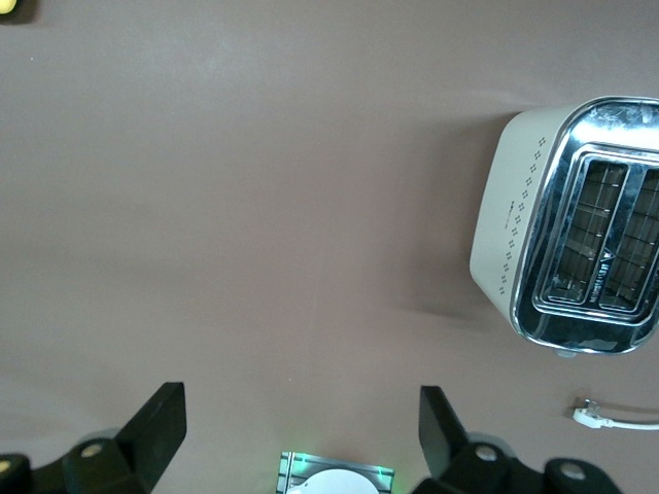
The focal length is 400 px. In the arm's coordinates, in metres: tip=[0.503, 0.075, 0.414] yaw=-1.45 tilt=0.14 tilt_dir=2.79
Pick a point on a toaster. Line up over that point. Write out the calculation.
Toaster: pixel (563, 261)
Spot straight below the gripper: (340, 220)
Offset right in the image ≈ 0.239 m
Offset up in the image ≈ -0.018 m
Image right, in the arm's axes = (cos(yaw), sin(yaw)) = (cos(-1.45), sin(-1.45)) = (0.121, -0.993)
Image up, in the arm's axes = (-sin(yaw), cos(yaw)) = (0.993, 0.121)
Move = offset right × image right + offset up × image up = 0.239 × (0.121, -0.993) + (-0.018) × (0.993, 0.121) = (0.011, -0.240) m
Goal = tip + move = (0.503, 0.075) + (0.011, -0.240) = (0.514, -0.165) m
Length of the move = √(0.011² + (-0.240)²) = 0.240 m
Lined up already (within 0.02 m)? 0.240 ≥ 0.02, so no
